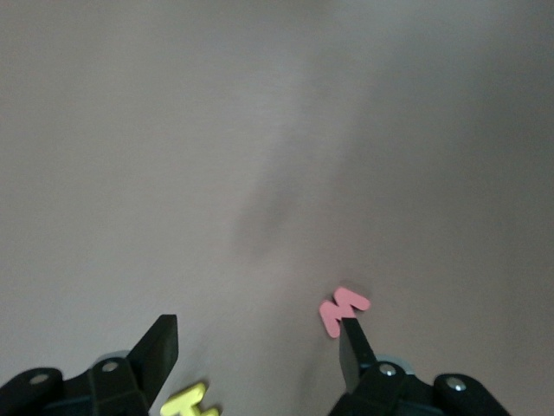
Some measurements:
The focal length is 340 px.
The camera depth at the pink-red foam letter at (340,309) is 23.3 centimetres.
Along the camera's viewing axis, the spot at pixel (65,282) is 24.0 centimetres out.
The depth of the spot at pixel (18,215) is 24.1 centimetres.
The direct distance between the pink-red foam letter at (340,309) and the spot at pixel (65,282) works out to 19.8 centimetres.
The estimated distance from the spot at pixel (230,289) to the spot at pixel (18,215) is 16.3 centimetres.
Seen from the camera, the spot at pixel (430,115) lies at a depth of 24.4 centimetres.
The spot at pixel (230,289) appears at a camera distance of 24.0 centimetres.
The spot at pixel (334,380) appears at a camera distance of 23.8 centimetres.
